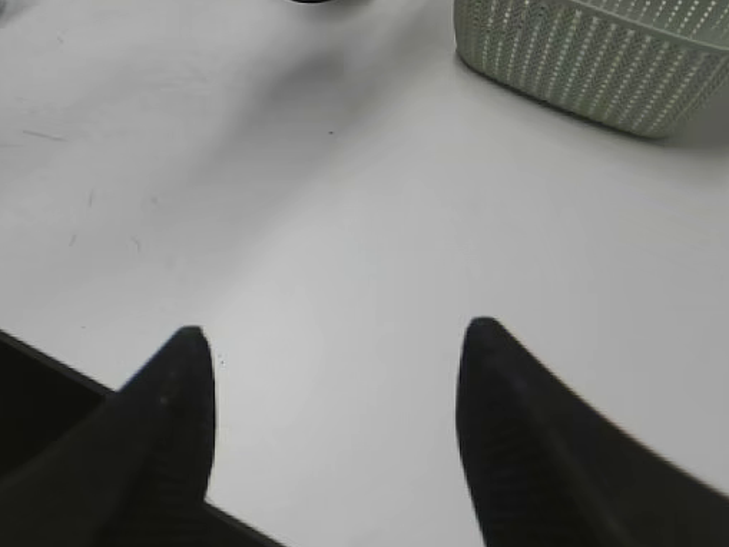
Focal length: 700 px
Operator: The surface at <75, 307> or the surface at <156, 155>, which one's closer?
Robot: The surface at <75, 307>.
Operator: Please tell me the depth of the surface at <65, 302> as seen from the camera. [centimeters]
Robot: 38.1 cm.
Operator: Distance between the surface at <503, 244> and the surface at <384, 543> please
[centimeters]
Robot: 18.8 cm.
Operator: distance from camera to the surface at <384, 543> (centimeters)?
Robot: 32.6 cm.
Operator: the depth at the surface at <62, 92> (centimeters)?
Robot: 46.9 cm.
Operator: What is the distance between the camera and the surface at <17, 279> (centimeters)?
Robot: 38.6 cm.
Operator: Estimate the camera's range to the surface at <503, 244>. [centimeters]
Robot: 42.9 cm.
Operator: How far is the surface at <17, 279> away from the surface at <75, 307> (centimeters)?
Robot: 3.8 cm.
